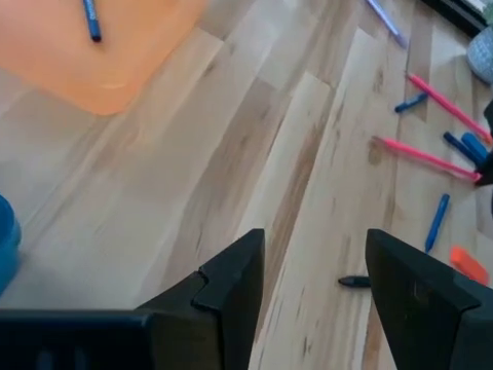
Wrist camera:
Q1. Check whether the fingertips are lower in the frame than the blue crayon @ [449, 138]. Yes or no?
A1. yes

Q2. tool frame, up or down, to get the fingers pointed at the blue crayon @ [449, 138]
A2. down

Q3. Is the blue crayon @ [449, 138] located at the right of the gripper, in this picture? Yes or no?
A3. yes

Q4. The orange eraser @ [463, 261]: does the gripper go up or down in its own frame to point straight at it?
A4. down

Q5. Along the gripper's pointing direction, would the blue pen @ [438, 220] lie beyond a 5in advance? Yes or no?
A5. yes

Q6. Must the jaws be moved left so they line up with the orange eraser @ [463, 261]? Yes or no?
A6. no

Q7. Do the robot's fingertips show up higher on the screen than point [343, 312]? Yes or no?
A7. yes

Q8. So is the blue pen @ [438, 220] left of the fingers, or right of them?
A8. right

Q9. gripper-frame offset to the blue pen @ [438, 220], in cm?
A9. right by 15.1, down by 10.3 and forward by 23.5

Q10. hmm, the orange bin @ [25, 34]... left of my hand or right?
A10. left

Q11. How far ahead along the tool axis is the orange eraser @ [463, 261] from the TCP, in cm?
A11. 21.1

